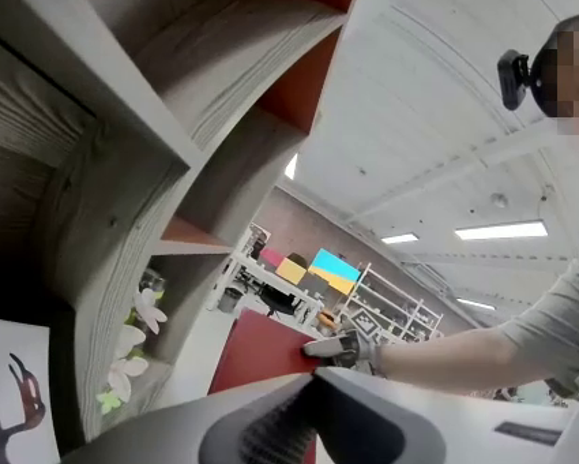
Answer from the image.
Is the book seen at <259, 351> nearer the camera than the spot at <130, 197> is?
Nope
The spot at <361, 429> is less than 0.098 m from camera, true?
Yep
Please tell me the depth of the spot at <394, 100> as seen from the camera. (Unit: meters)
1.770 m
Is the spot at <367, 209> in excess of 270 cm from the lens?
Yep
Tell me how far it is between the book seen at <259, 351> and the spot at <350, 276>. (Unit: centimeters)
480.0 cm
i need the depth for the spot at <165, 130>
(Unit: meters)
0.093 m
